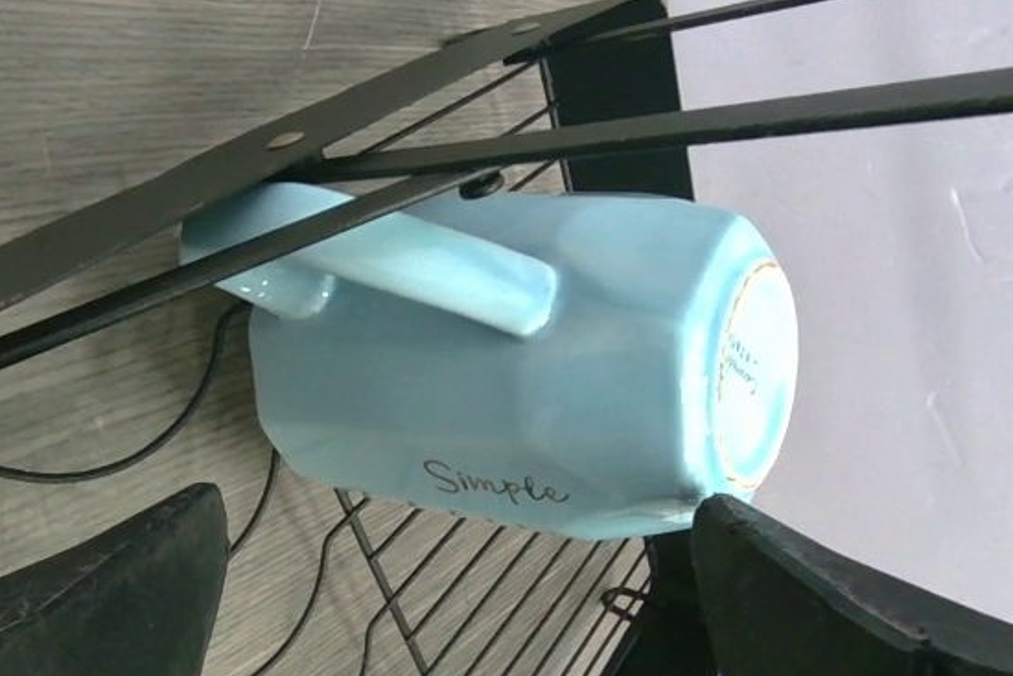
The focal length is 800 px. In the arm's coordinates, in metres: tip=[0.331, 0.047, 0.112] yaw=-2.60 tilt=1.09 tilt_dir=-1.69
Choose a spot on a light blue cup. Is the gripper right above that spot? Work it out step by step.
Light blue cup: pixel (523, 349)
Going straight down, the gripper lands at: (176, 457)
Error right in the image ≈ 0.010 m
Error up in the image ≈ 0.030 m
Image right, in the arm's axes = (cos(yaw), sin(yaw)) = (cos(-2.60), sin(-2.60)) = (-0.857, -0.516)
Image up, in the arm's axes = (-sin(yaw), cos(yaw)) = (0.516, -0.857)
Move = error right × image right + error up × image up = 0.010 × (-0.857, -0.516) + 0.030 × (0.516, -0.857) = (0.007, -0.031) m
New position = tip + move = (0.331, 0.047) + (0.007, -0.031) = (0.338, 0.016) m
Length of the move = √(0.007² + (-0.031)²) = 0.032 m
Lined up (within 0.02 m)? 0.032 ≥ 0.02, so no
